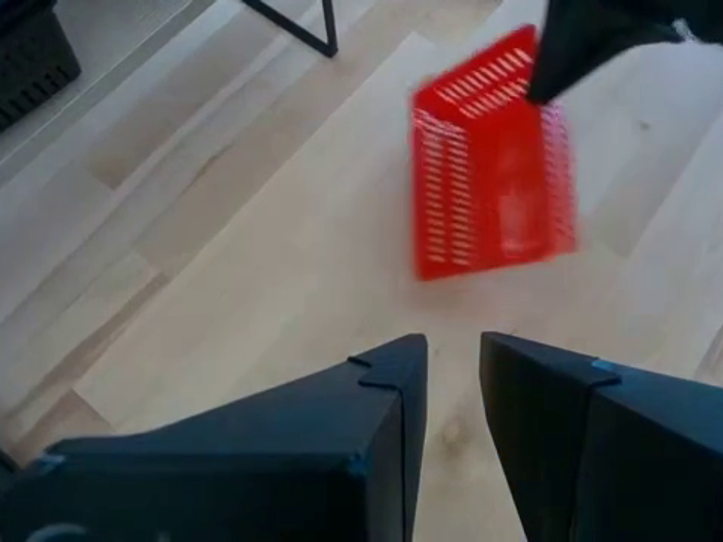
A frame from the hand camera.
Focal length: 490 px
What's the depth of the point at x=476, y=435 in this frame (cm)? About 37.7 centimeters from the camera.
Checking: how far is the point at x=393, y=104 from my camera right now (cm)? The depth is 44.8 centimeters.
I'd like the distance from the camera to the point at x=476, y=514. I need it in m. 0.363 meters.
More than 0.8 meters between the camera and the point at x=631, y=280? no
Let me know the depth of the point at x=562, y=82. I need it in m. Its depth is about 0.279 meters.
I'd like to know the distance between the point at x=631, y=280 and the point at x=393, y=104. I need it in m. Looks like 0.267 meters.
